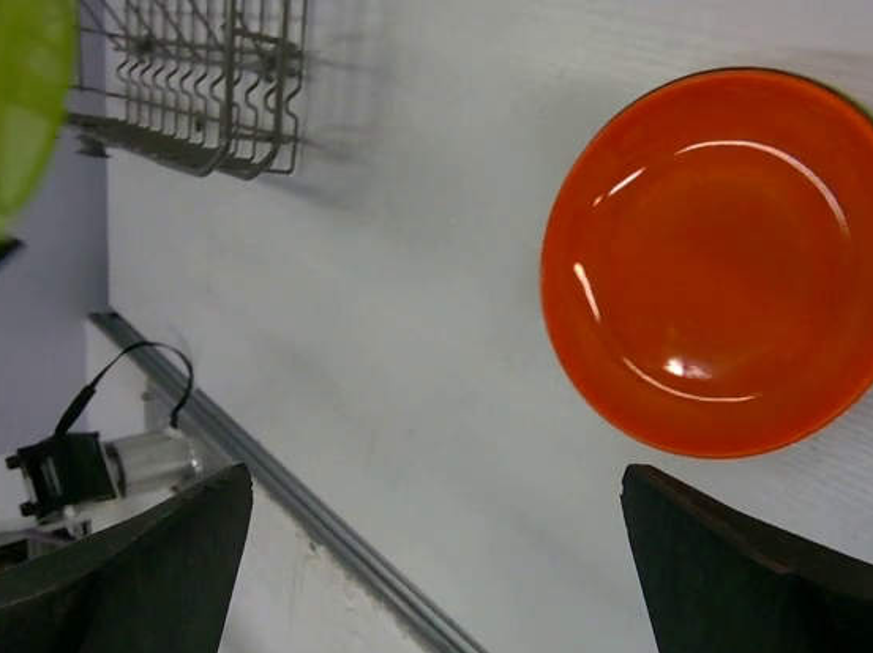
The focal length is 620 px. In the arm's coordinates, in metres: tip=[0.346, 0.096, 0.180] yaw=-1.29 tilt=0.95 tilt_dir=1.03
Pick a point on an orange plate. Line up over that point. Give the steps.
Orange plate: pixel (734, 245)
Where the gripper would land: (709, 374)
Gap right in the picture ≈ 0.005 m
Gap up in the picture ≈ 0.056 m
Picture right, in the arm's axes = (cos(yaw), sin(yaw)) = (cos(-1.29), sin(-1.29)) = (0.277, -0.961)
Picture up, in the arm's axes = (-sin(yaw), cos(yaw)) = (0.961, 0.277)
Move = gap right · picture right + gap up · picture up = 0.005 · (0.277, -0.961) + 0.056 · (0.961, 0.277) = (0.055, 0.011) m
Target = tip + move = (0.346, 0.096) + (0.055, 0.011) = (0.401, 0.107) m
Distance to move = √(0.055² + 0.011²) = 0.056 m
Lined up to begin with (within 0.02 m)? 0.056 ≥ 0.02, so no
